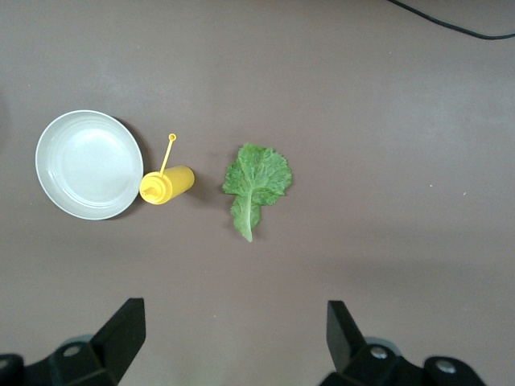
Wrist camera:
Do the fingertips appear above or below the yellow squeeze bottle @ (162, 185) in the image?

Below.

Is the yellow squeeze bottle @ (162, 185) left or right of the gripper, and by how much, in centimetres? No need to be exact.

Left by 12 centimetres.

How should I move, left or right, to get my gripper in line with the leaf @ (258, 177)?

Right.

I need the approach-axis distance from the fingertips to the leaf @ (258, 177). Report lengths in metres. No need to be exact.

0.40 metres.

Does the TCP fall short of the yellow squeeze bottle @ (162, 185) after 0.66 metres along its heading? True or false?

False.

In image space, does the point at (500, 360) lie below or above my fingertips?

Below.

